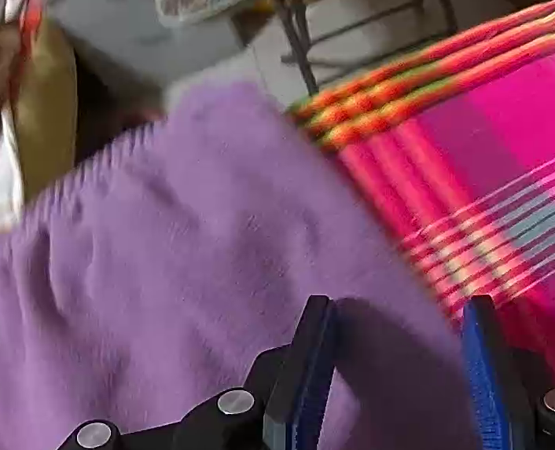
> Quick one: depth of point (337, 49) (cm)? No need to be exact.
108
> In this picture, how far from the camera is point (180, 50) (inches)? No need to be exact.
46
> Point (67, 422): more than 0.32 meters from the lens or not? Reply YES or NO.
NO
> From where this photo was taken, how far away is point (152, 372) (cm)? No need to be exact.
15
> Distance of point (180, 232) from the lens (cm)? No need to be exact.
16
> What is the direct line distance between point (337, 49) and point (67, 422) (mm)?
1067
